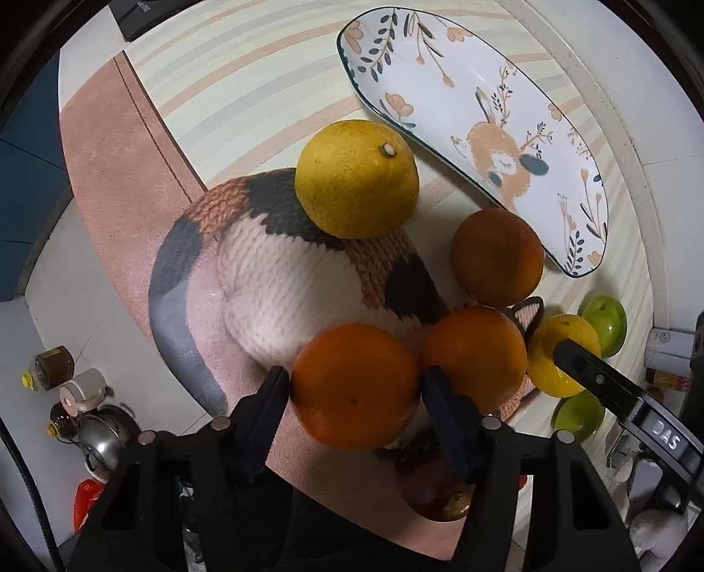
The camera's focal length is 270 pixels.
Tell me the distance from the camera to the surface at (408,404).
Answer: ~112mm.
Need to know the nearer one: the surface at (434,231) or the surface at (465,277).
Answer: The surface at (465,277).
Tell me how far into the scene the surface at (282,213) sits, measured from the camera.
Answer: ~139mm.
The surface at (219,219) vs the surface at (429,306), which is nearer the lens?
Answer: The surface at (219,219).
Give the depth of the surface at (342,298) relative to the camera.
Answer: ~149mm.
How far is the surface at (465,277) located from the surface at (434,231)?
Answer: ~41mm.
